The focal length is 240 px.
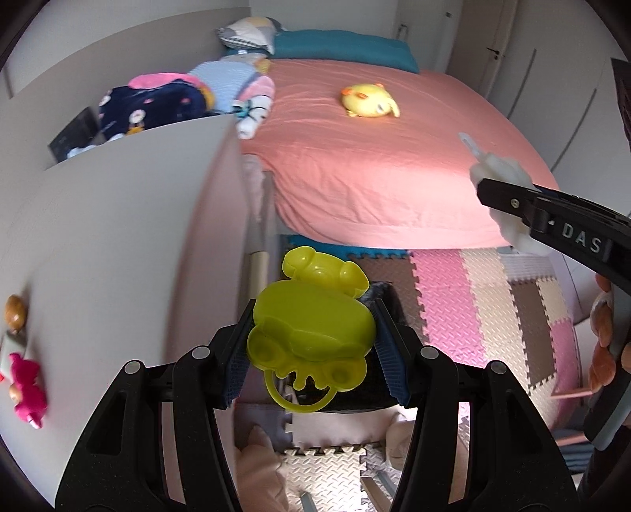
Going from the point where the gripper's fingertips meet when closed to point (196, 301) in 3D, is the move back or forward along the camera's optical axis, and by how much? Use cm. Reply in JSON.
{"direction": "forward", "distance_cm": 5.0}

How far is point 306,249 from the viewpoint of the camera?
12.5cm

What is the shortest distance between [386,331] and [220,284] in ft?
0.674

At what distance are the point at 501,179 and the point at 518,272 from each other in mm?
1370

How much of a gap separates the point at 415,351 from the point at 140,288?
0.174m

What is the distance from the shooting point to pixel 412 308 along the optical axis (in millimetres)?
903

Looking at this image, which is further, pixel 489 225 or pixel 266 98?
pixel 489 225

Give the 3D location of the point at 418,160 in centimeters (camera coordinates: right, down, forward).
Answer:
(32.8, -29.7, 69.9)

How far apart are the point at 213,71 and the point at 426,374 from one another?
1048mm

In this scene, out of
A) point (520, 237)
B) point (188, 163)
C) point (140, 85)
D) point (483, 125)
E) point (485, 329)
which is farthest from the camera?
point (483, 125)

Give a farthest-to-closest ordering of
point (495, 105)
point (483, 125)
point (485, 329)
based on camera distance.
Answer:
point (495, 105)
point (483, 125)
point (485, 329)

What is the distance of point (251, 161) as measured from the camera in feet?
2.025

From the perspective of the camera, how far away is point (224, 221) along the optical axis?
26.7 centimetres

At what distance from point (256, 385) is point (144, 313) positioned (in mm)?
760

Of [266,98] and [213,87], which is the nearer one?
[213,87]

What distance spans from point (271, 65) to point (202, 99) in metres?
1.118

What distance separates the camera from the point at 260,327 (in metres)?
0.092

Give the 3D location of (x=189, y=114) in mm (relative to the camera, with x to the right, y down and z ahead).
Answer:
(-273, -294, 406)

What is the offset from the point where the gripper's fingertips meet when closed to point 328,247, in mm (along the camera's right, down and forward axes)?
(49, -52, 925)

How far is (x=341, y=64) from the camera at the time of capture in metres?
1.274

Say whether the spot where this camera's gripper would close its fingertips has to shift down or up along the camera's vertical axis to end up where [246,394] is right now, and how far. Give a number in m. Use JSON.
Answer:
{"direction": "down", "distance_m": 0.470}

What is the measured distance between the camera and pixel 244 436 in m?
0.636

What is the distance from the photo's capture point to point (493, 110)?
1.110m

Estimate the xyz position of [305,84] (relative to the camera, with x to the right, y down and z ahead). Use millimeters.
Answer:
(-57, -820, 987)

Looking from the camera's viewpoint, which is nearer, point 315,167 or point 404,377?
point 404,377

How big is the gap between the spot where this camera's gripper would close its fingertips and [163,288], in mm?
106

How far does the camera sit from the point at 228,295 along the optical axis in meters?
0.279
